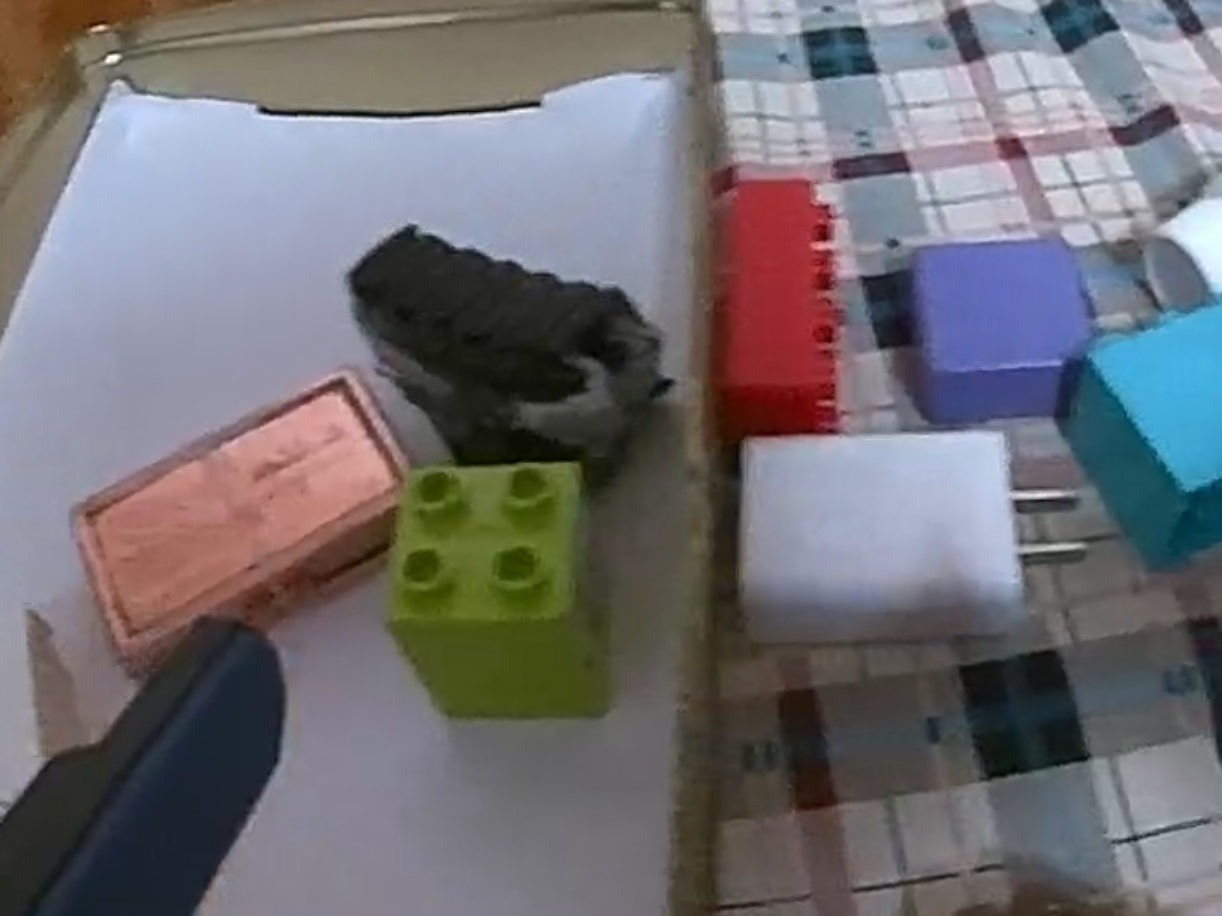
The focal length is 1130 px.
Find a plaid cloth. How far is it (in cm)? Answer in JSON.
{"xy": [985, 32], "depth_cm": 34.5}
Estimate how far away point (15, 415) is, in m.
0.246
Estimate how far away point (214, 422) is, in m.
0.248
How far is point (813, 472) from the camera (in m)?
0.217
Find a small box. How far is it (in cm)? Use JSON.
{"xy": [279, 507], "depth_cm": 21.2}
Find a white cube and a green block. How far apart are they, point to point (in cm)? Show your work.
White cube: at (872, 540), depth ≈ 20.6 cm
Green block: at (494, 623), depth ≈ 17.2 cm
Gap in the image plane ≈ 6.4 cm
Depth gap = 20.6 − 17.2 = 3.4 cm
Total distance = √(gap in the image plane² + depth gap²) = √(6.4² + 3.4²) = 7.2 cm
